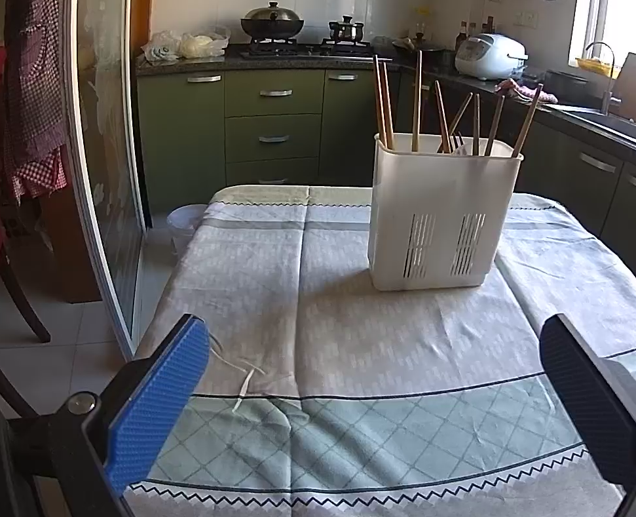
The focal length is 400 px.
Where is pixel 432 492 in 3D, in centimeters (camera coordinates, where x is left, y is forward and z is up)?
(-7.2, 23.6, -16.4)

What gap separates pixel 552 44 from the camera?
144.8 centimetres

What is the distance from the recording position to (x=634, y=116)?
108.4 centimetres

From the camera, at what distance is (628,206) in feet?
2.654

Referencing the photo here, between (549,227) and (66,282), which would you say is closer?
(549,227)

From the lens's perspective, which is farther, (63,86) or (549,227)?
(63,86)

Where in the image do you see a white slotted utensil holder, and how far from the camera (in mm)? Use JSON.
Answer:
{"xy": [443, 218], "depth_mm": 378}

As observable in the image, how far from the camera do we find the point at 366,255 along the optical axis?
489mm

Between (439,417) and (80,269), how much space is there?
1.446 m

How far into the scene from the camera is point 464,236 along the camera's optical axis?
0.392 meters

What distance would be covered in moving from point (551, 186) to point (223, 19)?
1.863 m

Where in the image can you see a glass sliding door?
[109, 74]

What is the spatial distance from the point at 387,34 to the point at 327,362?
7.812ft

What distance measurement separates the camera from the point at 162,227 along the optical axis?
1.896 meters

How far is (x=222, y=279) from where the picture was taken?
1.440 feet

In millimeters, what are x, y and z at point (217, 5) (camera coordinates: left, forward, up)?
(598, 1846, 1347)

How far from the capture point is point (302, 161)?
1946 millimetres

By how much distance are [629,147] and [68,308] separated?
194.7 centimetres

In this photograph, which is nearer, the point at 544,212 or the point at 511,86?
the point at 544,212
